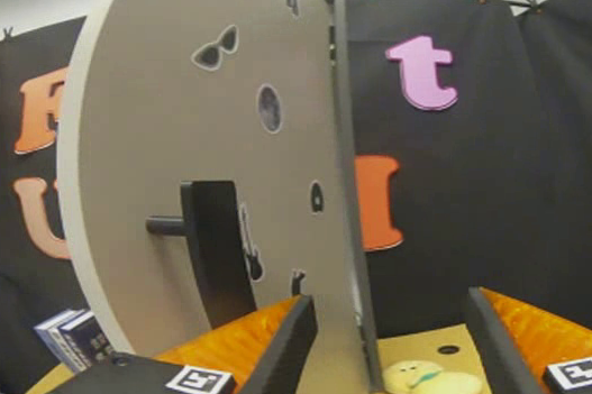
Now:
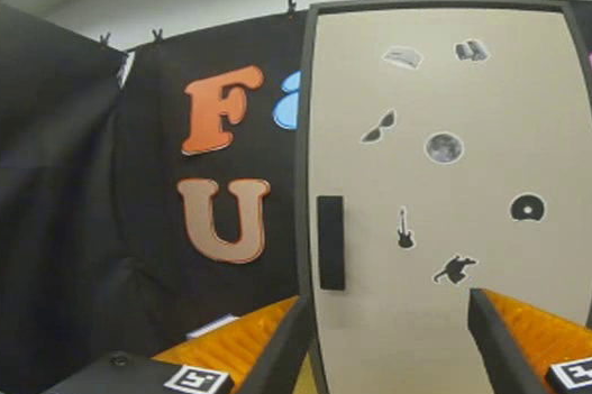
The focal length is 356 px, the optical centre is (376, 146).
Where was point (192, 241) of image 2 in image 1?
[34, 240]
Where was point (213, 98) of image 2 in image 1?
[43, 96]
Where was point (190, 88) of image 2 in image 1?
[24, 86]
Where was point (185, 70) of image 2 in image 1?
[23, 68]
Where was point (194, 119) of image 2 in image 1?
[26, 118]
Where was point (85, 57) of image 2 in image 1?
out of view
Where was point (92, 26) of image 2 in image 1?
out of view
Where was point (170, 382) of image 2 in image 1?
on the gripper
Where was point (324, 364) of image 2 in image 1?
hidden
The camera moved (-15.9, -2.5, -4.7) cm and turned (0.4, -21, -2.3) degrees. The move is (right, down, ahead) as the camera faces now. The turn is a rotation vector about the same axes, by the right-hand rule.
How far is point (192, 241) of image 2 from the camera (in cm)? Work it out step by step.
Same point in image 1: (34, 240)
Lens distortion: too large to triangulate
Estimated depth ≈ 93.1 cm
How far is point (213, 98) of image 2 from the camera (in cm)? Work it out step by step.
Same point in image 1: (43, 96)
Lens distortion: too large to triangulate
Estimated depth ≈ 104.0 cm
